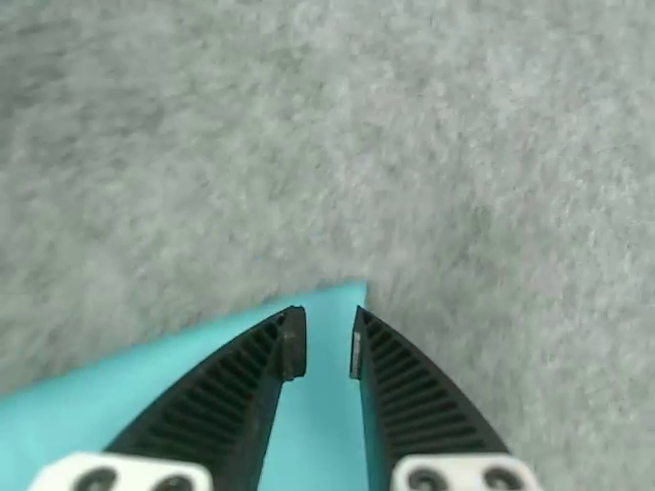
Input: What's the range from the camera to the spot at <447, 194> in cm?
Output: 17.6 centimetres.
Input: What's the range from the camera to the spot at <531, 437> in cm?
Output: 20.8 centimetres.
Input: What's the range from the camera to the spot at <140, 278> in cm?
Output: 15.1 centimetres.
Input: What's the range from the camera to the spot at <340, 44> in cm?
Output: 15.6 centimetres.
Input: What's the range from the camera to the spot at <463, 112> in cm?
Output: 17.2 centimetres.
